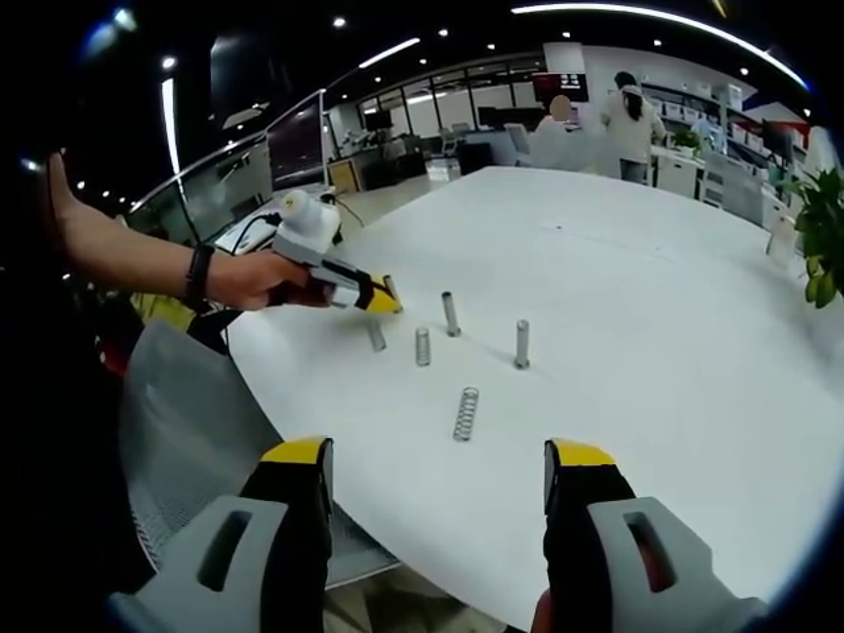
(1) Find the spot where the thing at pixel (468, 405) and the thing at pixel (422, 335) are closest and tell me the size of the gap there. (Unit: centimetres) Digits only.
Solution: 6.1
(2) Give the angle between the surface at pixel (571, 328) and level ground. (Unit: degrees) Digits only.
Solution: 0
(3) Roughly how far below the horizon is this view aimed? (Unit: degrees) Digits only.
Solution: 38
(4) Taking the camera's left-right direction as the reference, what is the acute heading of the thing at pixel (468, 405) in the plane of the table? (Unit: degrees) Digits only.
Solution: 73
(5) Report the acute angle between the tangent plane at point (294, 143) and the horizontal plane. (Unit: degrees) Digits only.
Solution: 78
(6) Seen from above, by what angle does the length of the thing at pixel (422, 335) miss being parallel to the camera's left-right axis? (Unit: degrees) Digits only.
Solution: 89
